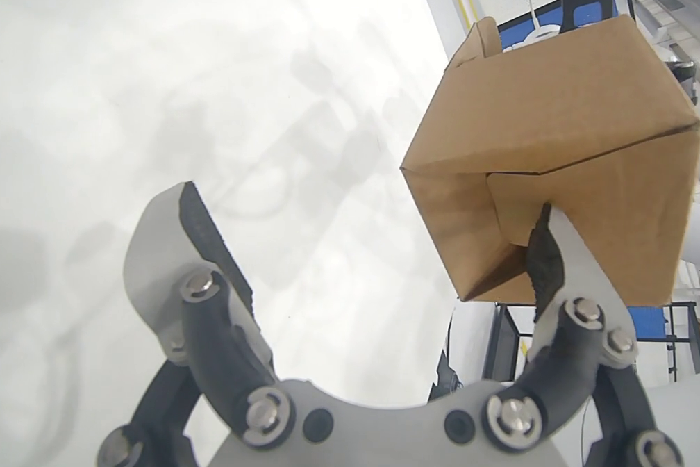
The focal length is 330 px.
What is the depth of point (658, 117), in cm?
8.5
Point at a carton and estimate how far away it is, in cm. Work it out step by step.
Pixel: (557, 125)
Endpoints: (405, 154), (698, 162)
Apparent size = √((698 − 405)² + (162 − 154)²) = 293 px
True size ≈ 8.4 cm
Depth = focal length × true size ÷ apparent size = 330 × 8.4 ÷ 293 = 9.5 cm
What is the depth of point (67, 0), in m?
0.172
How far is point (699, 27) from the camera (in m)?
4.929
